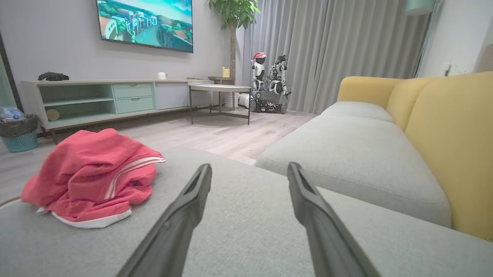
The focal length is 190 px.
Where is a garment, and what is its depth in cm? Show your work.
Position in the image: (93, 179)
Endpoints: (48, 156), (141, 203)
Span in the image = √((141 - 48)² + (203 - 156)²) = 104 px
Physical span ≈ 16.1 cm
Distance = focal length × physical span / span in the image = 190 × 16.1 / 104 = 29.4 cm
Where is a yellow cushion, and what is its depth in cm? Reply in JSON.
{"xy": [449, 130], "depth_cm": 63.1}
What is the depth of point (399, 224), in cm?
30.7
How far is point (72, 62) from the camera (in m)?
1.625
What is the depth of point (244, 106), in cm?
369.9
